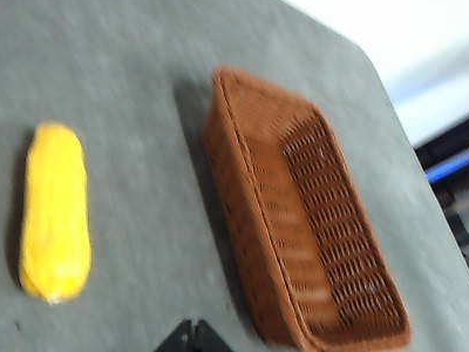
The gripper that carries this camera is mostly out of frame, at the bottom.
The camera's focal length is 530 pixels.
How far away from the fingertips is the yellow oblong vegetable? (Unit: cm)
20.2 cm.
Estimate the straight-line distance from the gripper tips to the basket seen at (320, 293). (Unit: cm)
44.1 cm.
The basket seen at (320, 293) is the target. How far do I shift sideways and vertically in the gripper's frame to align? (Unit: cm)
Right: 13.2 cm, then down: 18.2 cm.
